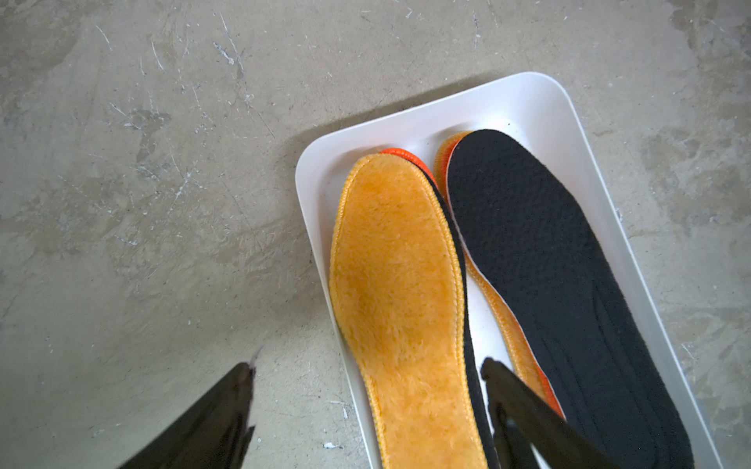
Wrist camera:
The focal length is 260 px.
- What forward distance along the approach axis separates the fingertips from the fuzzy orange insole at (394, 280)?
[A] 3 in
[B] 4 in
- A
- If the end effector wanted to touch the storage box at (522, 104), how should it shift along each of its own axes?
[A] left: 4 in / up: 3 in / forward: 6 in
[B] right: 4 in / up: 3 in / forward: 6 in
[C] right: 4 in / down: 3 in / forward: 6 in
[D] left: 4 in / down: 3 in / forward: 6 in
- B
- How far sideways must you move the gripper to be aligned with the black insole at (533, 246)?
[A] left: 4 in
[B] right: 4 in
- B
